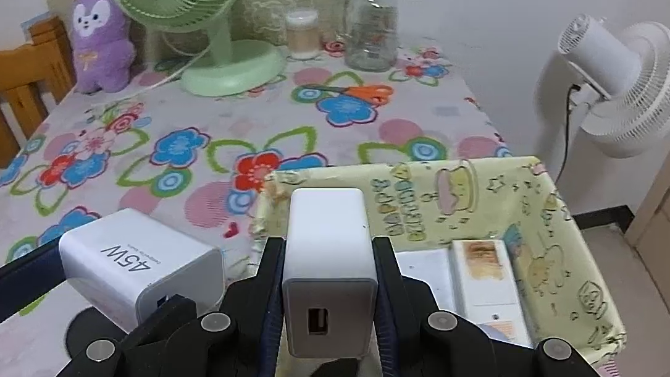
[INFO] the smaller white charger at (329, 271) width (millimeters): 25
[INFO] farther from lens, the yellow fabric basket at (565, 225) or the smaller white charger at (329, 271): yellow fabric basket
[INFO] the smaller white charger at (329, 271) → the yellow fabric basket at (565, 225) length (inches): 7
